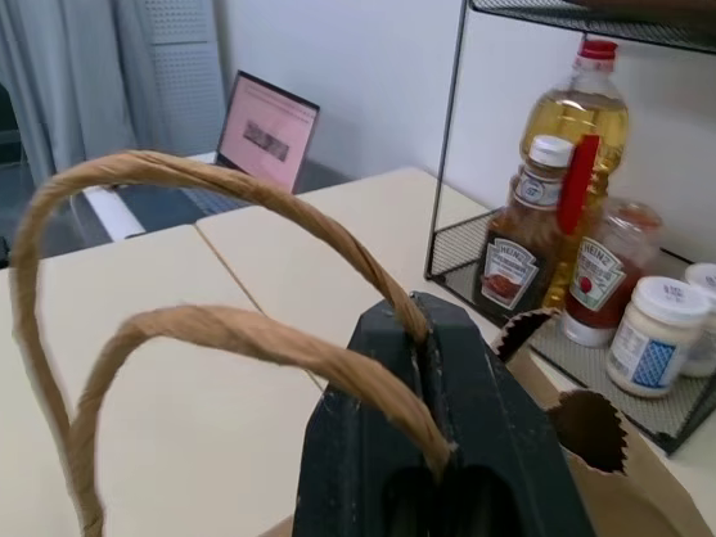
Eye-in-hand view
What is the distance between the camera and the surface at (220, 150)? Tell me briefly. It's roughly 1206 mm from the lens.
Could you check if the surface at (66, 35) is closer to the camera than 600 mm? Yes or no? No.
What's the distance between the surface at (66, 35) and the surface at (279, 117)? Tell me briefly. About 622 mm apart.
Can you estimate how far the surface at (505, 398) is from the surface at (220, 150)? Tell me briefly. 1228 mm
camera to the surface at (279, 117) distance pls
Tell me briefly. 1017 mm, roughly.
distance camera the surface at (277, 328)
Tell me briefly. Looks like 63 mm.
